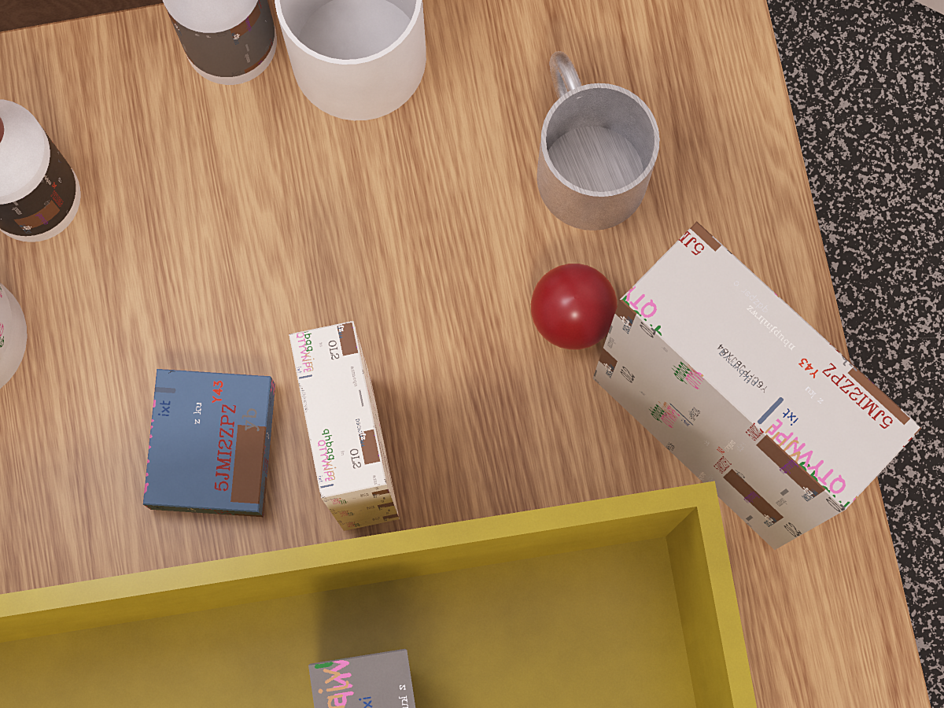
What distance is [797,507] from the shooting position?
1023 millimetres

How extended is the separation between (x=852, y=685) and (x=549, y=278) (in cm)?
31.7

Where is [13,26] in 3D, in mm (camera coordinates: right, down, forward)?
(-347, -248, 1396)

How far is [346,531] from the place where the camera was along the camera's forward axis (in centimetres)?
117.0

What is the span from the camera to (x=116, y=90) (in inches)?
48.33

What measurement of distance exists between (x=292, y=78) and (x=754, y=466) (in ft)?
1.388

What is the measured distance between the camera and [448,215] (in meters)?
1.210

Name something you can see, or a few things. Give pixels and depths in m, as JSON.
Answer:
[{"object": "box", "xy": [747, 391], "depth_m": 0.956}]

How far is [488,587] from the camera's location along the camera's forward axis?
1160mm

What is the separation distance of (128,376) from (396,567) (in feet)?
0.779

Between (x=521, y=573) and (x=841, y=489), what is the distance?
276 millimetres

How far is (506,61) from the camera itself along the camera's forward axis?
1.231 m

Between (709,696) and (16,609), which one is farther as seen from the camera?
(709,696)

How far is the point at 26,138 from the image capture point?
1.099m

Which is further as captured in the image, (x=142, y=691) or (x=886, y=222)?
(x=886, y=222)

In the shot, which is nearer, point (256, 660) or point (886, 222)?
point (256, 660)

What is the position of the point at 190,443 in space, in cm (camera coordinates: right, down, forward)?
(-17.6, 5.6, 115.2)

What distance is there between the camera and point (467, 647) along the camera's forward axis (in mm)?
1153
